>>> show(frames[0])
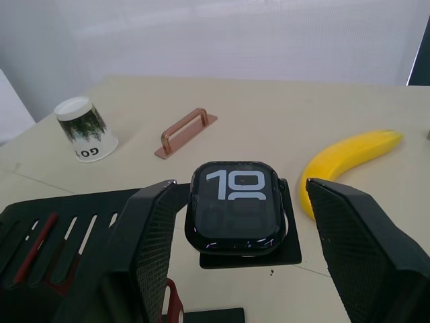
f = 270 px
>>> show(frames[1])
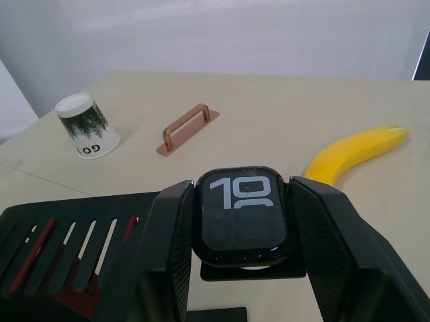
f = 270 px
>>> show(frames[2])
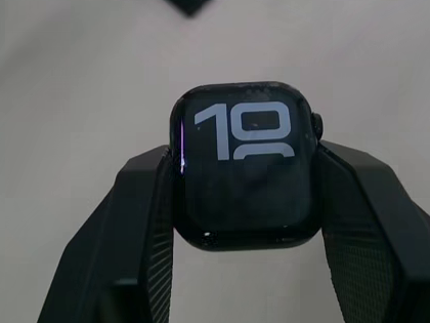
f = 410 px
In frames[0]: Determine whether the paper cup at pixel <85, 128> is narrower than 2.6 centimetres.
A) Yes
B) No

B) No

